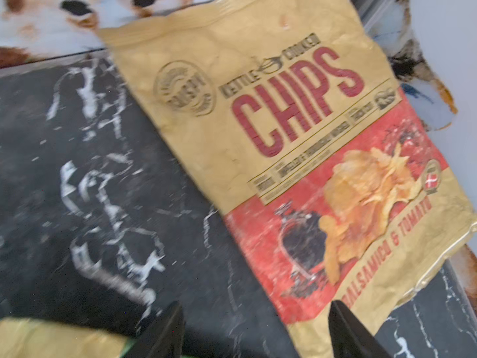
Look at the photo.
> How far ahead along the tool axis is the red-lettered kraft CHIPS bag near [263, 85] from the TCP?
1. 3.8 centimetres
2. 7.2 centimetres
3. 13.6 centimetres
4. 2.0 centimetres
3.
